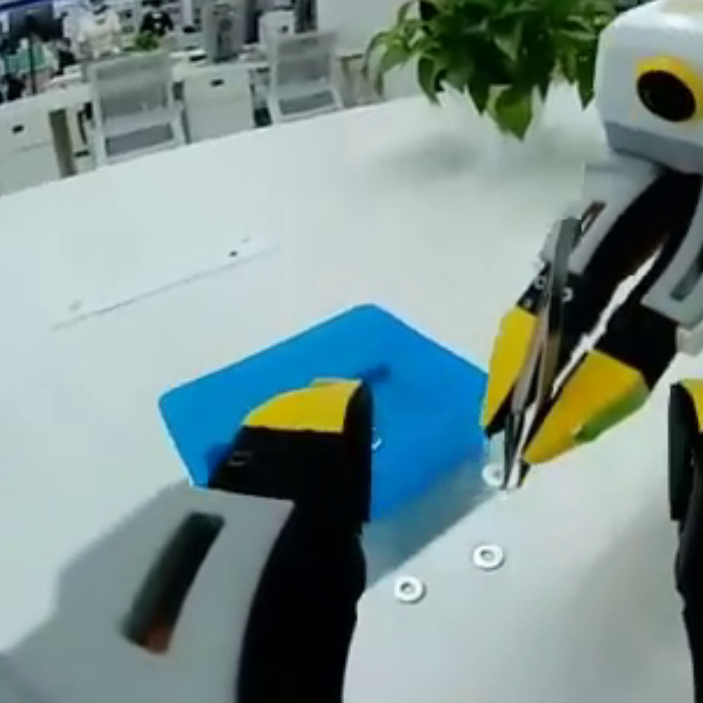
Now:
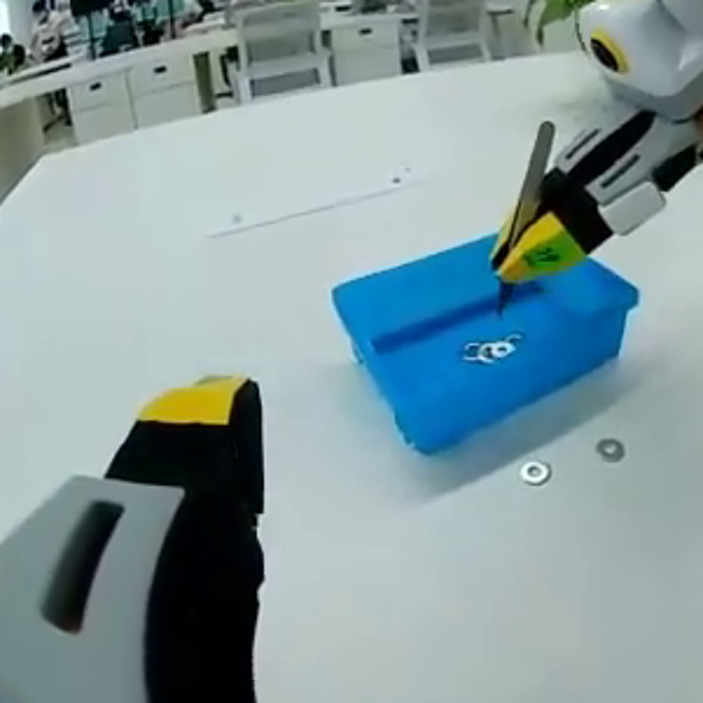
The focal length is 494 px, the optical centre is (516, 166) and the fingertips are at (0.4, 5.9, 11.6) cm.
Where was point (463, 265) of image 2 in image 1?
[309, 352]
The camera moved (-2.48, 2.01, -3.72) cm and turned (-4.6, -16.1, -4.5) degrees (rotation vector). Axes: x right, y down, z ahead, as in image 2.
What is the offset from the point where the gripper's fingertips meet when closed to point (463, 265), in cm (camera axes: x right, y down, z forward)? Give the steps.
Match in image 1: (309, 352)
Lens distortion: too large to triangulate
Estimated depth: about 35.7 cm
Right of the camera: about -3.9 cm
Down from the camera: about 7.3 cm
Offset = (right, down, depth) - fingertips = (-3.9, 7.3, 35.7) - (0.4, 5.9, 11.6) = (-4.3, 1.4, 24.1) cm
Between the fingers? no
